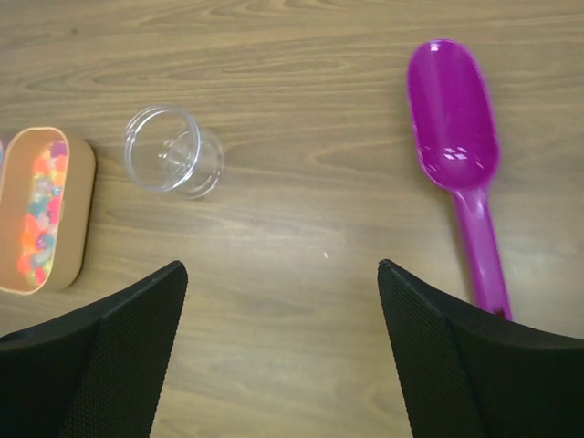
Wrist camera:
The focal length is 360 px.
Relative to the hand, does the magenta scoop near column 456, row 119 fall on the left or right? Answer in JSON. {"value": "right"}
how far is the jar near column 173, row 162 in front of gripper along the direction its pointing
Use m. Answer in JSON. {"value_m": 0.228}
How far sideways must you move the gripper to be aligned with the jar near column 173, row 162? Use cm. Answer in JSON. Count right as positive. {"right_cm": -12.8}
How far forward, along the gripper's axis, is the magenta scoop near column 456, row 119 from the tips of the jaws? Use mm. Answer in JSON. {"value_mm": 154}
